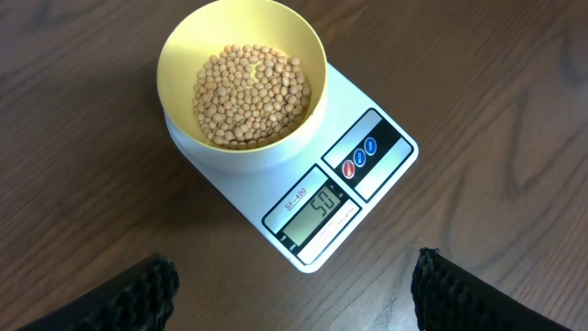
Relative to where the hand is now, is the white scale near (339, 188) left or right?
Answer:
right
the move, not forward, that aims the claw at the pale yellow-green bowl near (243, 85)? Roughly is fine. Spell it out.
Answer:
left: two inches; up: one inch
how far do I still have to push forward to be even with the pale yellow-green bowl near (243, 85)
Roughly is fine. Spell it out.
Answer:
seven inches
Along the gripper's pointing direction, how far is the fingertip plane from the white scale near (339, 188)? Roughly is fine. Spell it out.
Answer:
six inches
